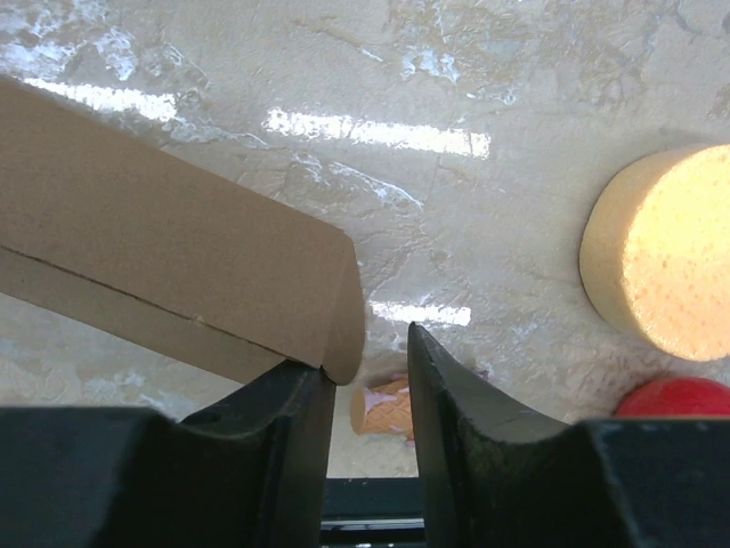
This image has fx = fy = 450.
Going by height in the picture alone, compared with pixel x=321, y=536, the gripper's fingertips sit higher.
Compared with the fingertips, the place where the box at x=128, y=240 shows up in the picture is higher.
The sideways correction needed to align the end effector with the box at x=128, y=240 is 0.06 m to the left.
